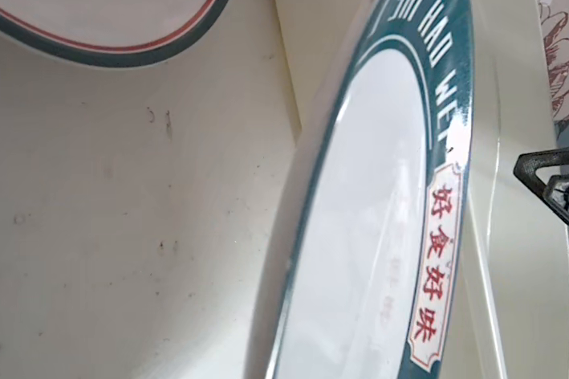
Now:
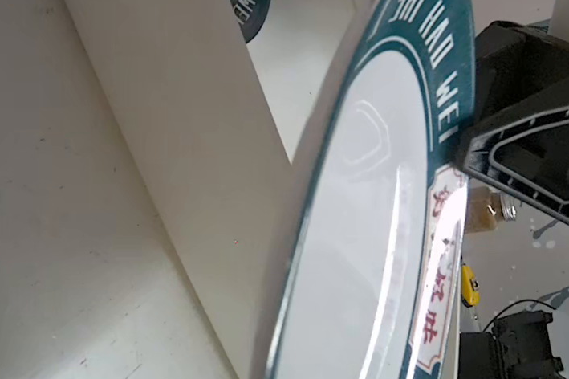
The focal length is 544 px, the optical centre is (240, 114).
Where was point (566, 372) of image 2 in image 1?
out of view
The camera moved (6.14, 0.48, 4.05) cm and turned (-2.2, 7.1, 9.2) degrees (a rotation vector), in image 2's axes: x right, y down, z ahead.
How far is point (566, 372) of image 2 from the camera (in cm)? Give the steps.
Same point in image 1: out of view, so can't triangulate
Estimated depth ≈ 57.5 cm
